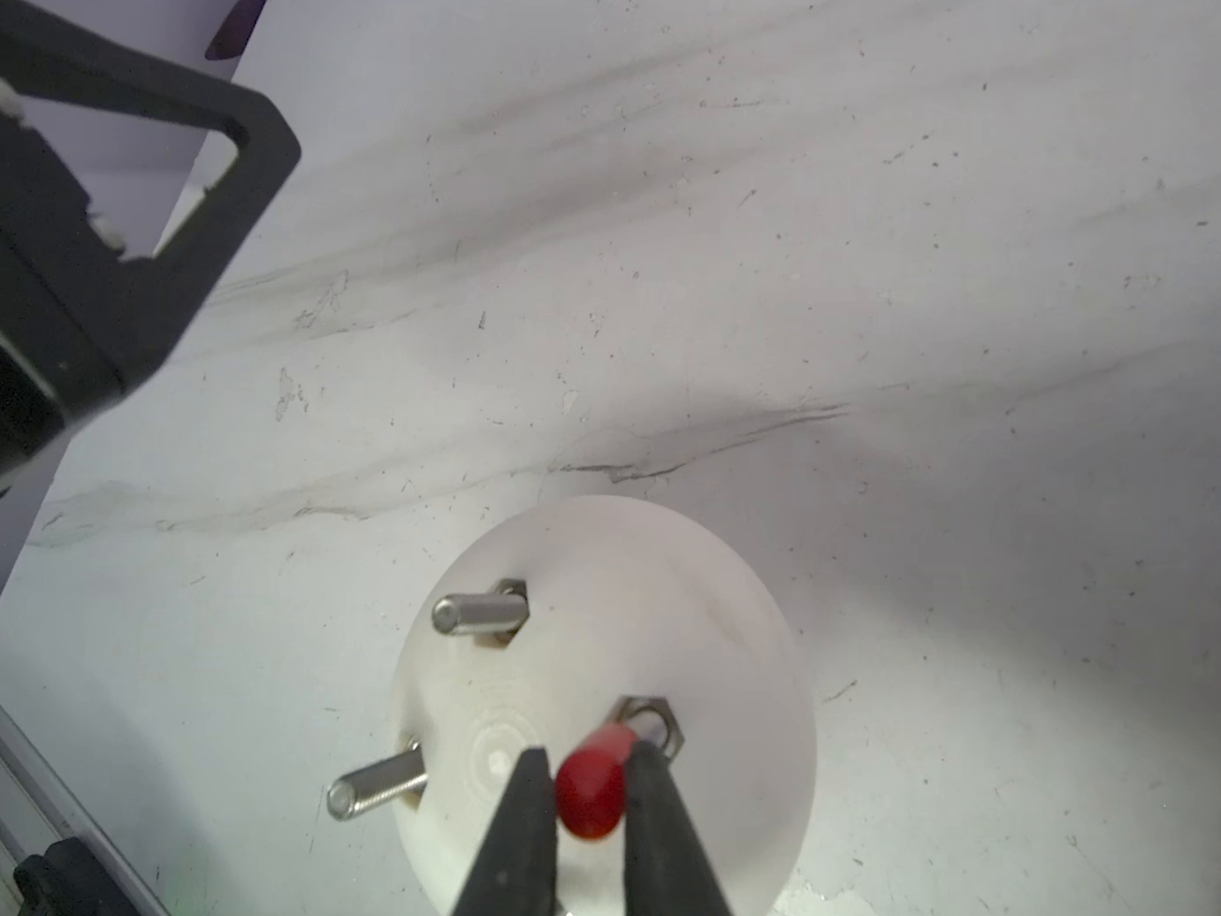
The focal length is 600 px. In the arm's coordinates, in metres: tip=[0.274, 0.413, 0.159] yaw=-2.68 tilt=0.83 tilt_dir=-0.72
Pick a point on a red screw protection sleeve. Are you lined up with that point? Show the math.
Red screw protection sleeve: at (591, 792)
Going straight down, the gripper lands at: (585, 777)
Error right in the picture ≈ 0.004 m
Error up in the picture ≈ 0.000 m
Picture right, in the arm's axes = (cos(yaw), sin(yaw)) = (cos(-2.68), sin(-2.68)) = (-0.895, -0.445)
Picture up, in the arm's axes = (-sin(yaw), cos(yaw)) = (0.445, -0.895)
Move = error right × picture right + error up × picture up = 0.004 × (-0.895, -0.445) + 0.000 × (0.445, -0.895) = (-0.004, -0.002) m
New position = tip + move = (0.274, 0.413) + (-0.004, -0.002) = (0.270, 0.411) m
Distance to move = √((-0.004)² + (-0.002)²) = 0.004 m
Lined up (within 0.02 m)? 0.004 < 0.02, so yes
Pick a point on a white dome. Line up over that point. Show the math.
White dome: at (708, 637)
Going straight down, the gripper lands at: (585, 777)
Error right in the picture ≈ 0.012 m
Error up in the picture ≈ 0.020 m
Picture right, in the arm's axes = (cos(yaw), sin(yaw)) = (cos(-2.68), sin(-2.68)) = (-0.895, -0.445)
Picture up, in the arm's axes = (-sin(yaw), cos(yaw)) = (0.445, -0.895)
Move = error right × picture right + error up × picture up = 0.012 × (-0.895, -0.445) + 0.020 × (0.445, -0.895) = (-0.002, -0.023) m
New position = tip + move = (0.274, 0.413) + (-0.002, -0.023) = (0.272, 0.390) m
Distance to move = √((-0.002)² + (-0.023)²) = 0.023 m
Lined up before the move (within 0.02 m)? 0.023 ≥ 0.02, so no
